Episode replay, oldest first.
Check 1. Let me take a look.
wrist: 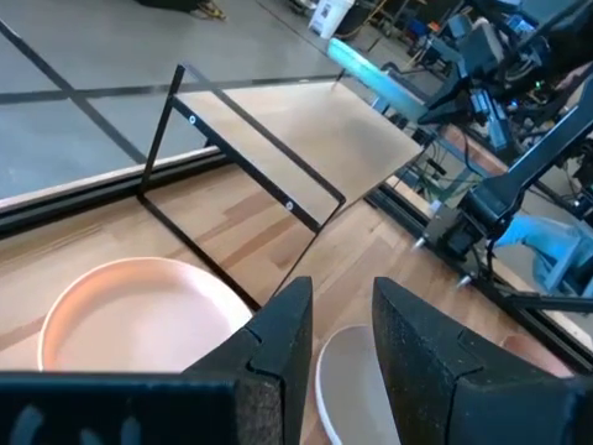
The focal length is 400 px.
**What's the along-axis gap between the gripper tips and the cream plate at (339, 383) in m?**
0.251

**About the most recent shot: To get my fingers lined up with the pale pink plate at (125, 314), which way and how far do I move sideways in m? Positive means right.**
-0.182

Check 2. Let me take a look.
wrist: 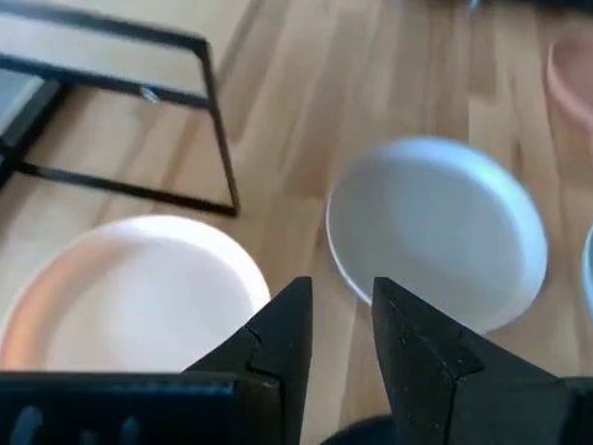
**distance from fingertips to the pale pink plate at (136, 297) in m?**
0.252

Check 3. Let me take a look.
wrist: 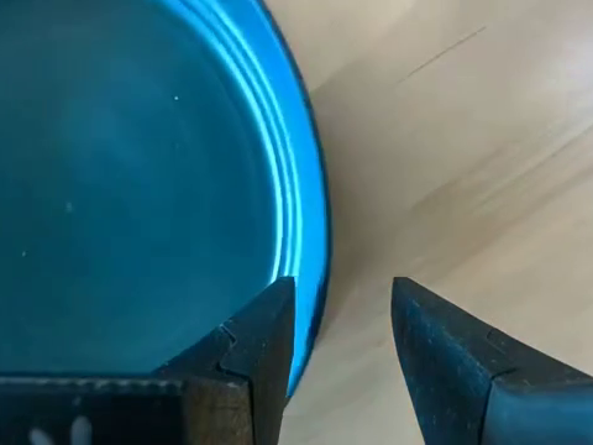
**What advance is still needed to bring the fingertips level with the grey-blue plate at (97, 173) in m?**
0.039

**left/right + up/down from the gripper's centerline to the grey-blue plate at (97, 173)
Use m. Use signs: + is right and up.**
(-0.084, 0.025)

